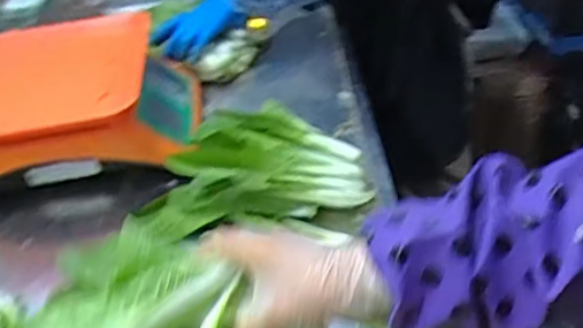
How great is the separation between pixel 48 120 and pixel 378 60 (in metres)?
0.54

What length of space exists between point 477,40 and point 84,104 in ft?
2.97

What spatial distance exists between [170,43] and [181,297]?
0.62 meters

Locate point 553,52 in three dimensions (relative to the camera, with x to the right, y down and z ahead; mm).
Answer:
(591, -251, 1438)

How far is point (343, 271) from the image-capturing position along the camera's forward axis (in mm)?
428

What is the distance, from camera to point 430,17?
3.087ft

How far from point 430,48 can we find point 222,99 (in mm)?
356

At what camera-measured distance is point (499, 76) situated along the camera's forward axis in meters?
1.32

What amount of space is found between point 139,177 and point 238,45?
0.31 metres

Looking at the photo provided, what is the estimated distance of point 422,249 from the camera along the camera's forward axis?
1.208 feet

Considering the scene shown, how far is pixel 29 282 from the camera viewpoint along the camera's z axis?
72.3cm

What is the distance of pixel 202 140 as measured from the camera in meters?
0.65

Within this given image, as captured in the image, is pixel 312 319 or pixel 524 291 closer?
pixel 524 291

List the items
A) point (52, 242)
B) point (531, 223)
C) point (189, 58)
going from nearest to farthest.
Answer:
point (531, 223) → point (52, 242) → point (189, 58)

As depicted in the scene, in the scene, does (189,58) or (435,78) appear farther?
(435,78)

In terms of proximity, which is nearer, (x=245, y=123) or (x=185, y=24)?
(x=245, y=123)

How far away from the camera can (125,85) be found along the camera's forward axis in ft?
2.43

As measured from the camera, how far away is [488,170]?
40.0cm

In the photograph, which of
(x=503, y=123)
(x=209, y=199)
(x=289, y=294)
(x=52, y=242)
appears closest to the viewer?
(x=289, y=294)

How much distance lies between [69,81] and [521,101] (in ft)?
3.18

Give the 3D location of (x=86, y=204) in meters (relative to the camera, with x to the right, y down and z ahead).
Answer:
(-0.250, 0.050, 0.803)

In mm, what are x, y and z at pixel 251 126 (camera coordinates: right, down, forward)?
(-44, -42, 719)

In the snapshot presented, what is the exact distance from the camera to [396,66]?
108.1 cm
